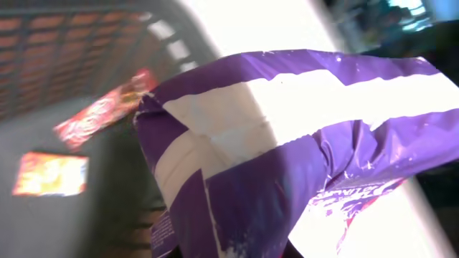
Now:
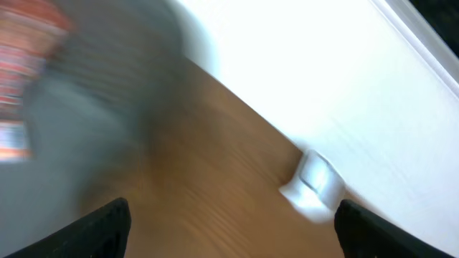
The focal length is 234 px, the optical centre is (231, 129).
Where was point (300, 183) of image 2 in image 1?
out of view
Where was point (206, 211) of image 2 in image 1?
out of view
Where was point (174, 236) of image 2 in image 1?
out of view
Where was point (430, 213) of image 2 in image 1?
out of view
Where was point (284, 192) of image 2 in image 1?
out of view
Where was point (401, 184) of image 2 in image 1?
out of view
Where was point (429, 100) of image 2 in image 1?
[405, 227]
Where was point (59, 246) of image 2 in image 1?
on the gripper
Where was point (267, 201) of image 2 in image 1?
out of view
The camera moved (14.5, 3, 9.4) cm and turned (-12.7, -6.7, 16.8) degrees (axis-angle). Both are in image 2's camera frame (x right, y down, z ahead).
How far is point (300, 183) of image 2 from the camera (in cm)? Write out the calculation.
In image 1: out of view, so can't triangulate
Estimated depth ~ 54.3 cm
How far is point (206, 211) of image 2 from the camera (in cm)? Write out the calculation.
In image 1: out of view, so can't triangulate
Estimated depth ~ 46.5 cm
